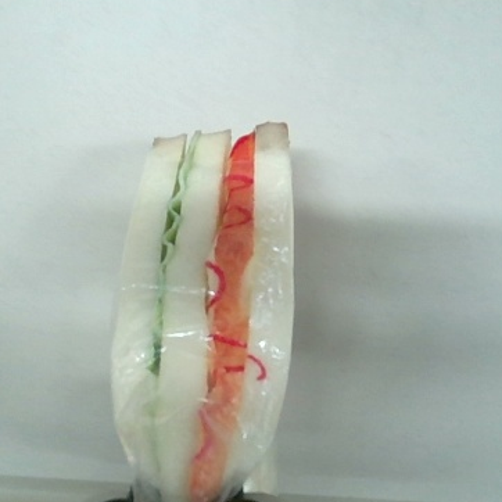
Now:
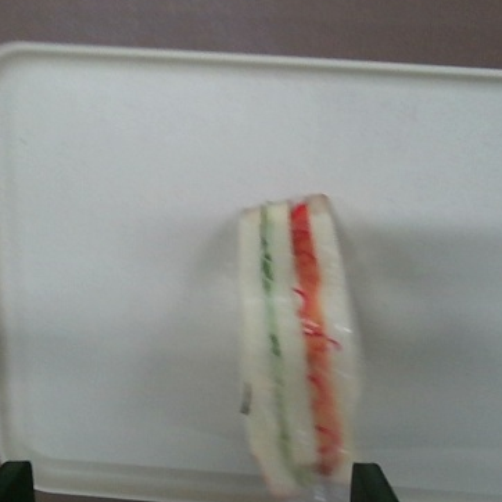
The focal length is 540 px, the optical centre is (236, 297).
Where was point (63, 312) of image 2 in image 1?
out of view
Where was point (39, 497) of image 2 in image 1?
out of view
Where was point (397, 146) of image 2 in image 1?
[397, 61]
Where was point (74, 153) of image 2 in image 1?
out of view
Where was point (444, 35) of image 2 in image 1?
out of view
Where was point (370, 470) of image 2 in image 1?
on the gripper
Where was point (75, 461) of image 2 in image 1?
out of view
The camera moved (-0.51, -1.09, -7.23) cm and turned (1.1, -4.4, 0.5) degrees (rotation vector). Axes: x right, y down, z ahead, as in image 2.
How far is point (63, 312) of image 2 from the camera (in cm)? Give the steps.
Match in image 1: out of view, so can't triangulate
Depth by eye ≈ 31.9 cm
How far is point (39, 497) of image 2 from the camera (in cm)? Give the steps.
Match in image 1: out of view, so can't triangulate
Depth by eye ≈ 36.3 cm
